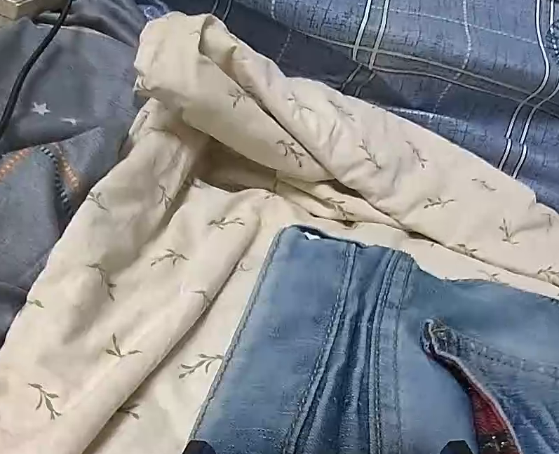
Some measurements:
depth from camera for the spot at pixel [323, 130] Measured from the camera, the spot at pixel [323, 130] is 305mm away.
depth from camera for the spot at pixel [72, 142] Measured from the camera, the spot at pixel [72, 142] is 246mm away.
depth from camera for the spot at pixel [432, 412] Measured from the camera, the spot at pixel [432, 412] is 143mm away.
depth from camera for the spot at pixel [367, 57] Measured from the camera, the spot at pixel [367, 57] is 328mm away.
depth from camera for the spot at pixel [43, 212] Measured from the camera, the spot at pixel [43, 212] is 209mm away.
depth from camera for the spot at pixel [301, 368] Measured from the camera, the spot at pixel [301, 368] is 158mm away.
